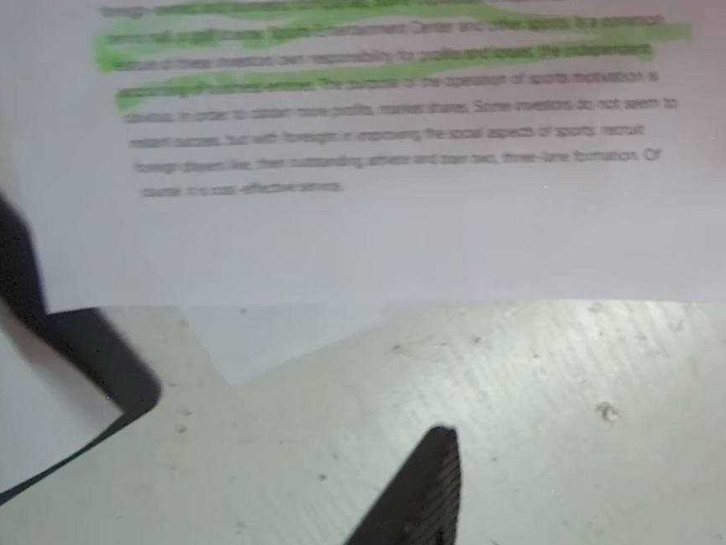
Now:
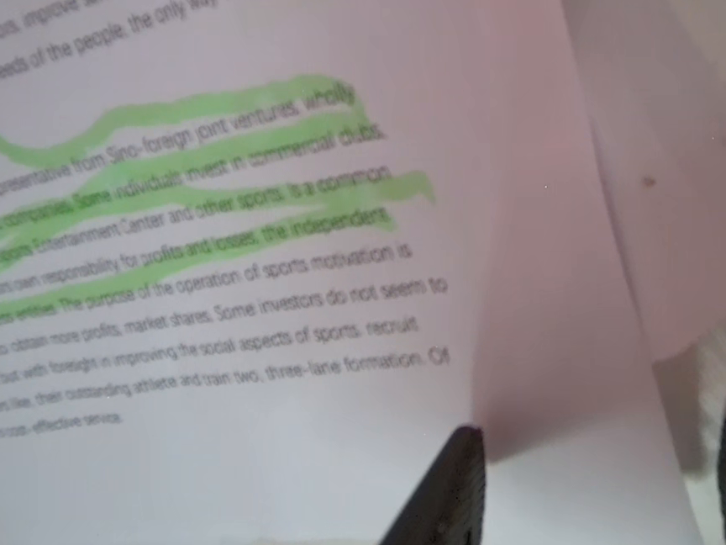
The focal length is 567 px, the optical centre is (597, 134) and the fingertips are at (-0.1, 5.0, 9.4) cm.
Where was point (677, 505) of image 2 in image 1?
out of view
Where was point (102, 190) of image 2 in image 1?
out of view
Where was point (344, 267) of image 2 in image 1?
[600, 82]
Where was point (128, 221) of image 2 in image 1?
[419, 23]
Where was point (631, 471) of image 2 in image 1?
out of view
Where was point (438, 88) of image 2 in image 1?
out of view
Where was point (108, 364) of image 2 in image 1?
[349, 139]
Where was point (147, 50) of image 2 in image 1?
out of view
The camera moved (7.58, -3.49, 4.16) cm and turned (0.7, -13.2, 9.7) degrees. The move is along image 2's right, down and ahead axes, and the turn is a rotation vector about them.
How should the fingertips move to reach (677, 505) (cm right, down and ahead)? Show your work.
Match in image 1: out of view, so can't triangulate
Estimated depth ~ 10.3 cm
Right of the camera ~ 1.5 cm
Down from the camera ~ 6.3 cm
From the fingertips = (right, down, depth) - fingertips = (1.5, 6.3, 10.3) - (-0.1, 5.0, 9.4) = (1.6, 1.3, 0.9) cm
Is that point where the fingertips would close? maybe
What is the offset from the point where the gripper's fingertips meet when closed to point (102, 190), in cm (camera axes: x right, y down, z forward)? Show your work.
Match in image 1: out of view, so can't triangulate
Estimated depth ~ 10.8 cm
Right of the camera = (x - centre x) * depth / focal length = (102 - 597) * 10.8 / 567 = -9.4 cm
Down from the camera = (y - centre y) * depth / focal length = (190 - 134) * 10.8 / 567 = 1.1 cm
From the fingertips = (right, down, depth) - fingertips = (-9.4, 1.1, 10.8) - (-0.1, 5.0, 9.4) = (-9.3, -3.9, 1.4) cm
Is that point where the fingertips would close? no
